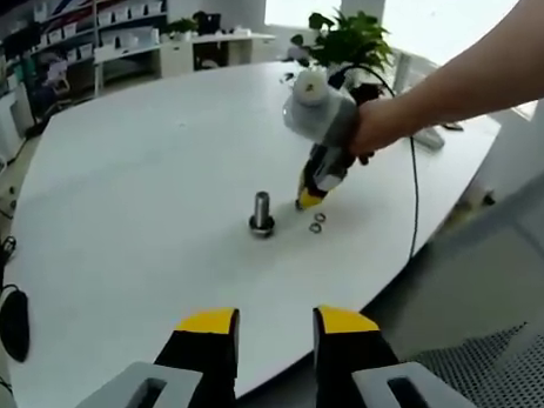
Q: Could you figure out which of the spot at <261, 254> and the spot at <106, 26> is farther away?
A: The spot at <106, 26>.
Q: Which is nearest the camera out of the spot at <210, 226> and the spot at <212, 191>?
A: The spot at <210, 226>.
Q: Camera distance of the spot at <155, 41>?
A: 243.8 centimetres.
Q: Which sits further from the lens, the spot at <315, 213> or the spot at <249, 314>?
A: The spot at <315, 213>.
